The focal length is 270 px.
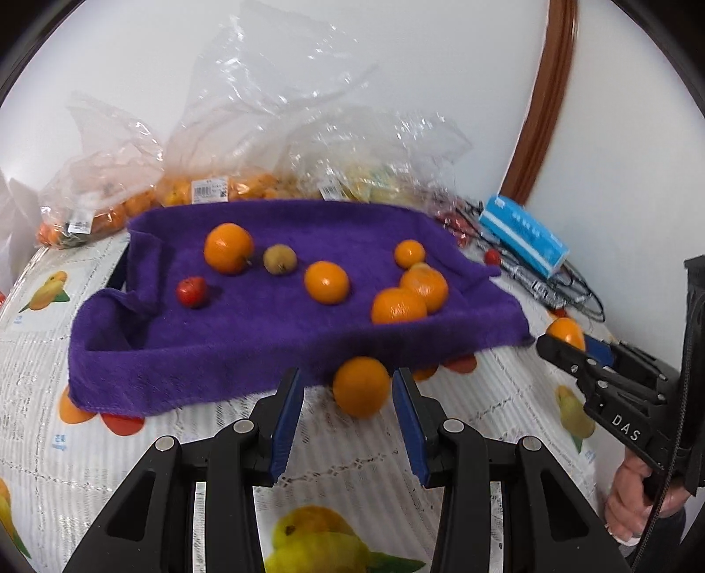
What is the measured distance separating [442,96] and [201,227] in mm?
477

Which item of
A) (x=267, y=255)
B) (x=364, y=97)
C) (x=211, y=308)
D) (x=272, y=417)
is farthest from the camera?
(x=364, y=97)

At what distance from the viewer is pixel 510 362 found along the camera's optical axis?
20.8 centimetres

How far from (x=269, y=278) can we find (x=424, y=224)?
0.20 meters

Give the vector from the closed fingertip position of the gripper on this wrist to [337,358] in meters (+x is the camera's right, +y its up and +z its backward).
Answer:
(-0.006, 0.005, -0.020)

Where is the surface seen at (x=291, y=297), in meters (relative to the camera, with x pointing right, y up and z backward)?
(-0.045, 0.006, -0.213)

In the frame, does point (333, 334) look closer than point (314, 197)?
Yes

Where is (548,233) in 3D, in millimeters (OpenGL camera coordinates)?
(313, 113, -326)

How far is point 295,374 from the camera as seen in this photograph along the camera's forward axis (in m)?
0.11

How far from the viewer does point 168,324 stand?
165mm

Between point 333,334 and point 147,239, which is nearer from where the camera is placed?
point 333,334

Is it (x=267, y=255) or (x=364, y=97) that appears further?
(x=364, y=97)

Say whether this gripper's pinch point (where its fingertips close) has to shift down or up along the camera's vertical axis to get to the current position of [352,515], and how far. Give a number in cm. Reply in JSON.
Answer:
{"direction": "down", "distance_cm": 7.1}

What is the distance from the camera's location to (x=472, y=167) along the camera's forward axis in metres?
0.51

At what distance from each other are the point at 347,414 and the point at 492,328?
0.14 m

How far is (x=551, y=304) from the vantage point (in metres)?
0.28

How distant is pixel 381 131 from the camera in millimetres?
261

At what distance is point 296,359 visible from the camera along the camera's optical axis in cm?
14.2

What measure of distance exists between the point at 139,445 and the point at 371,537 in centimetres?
13.3

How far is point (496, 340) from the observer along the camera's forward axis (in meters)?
0.21

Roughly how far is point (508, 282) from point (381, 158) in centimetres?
23.2

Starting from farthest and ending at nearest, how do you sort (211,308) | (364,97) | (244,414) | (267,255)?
1. (364,97)
2. (267,255)
3. (211,308)
4. (244,414)

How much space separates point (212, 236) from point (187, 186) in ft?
0.57

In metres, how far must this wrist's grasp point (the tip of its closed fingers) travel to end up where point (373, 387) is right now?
0.02

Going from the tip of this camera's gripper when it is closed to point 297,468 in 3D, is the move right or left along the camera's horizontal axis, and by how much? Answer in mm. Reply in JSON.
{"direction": "left", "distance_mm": 26}

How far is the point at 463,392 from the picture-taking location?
178 millimetres

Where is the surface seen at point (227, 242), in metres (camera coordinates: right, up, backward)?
(-0.096, 0.050, -0.197)
